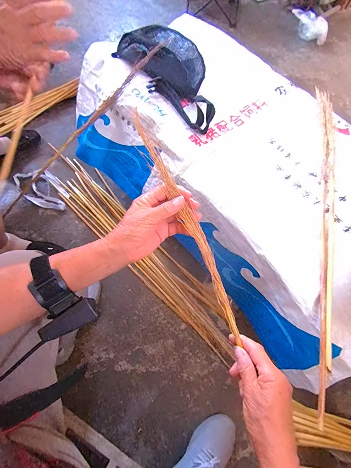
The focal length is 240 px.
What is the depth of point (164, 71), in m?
0.616
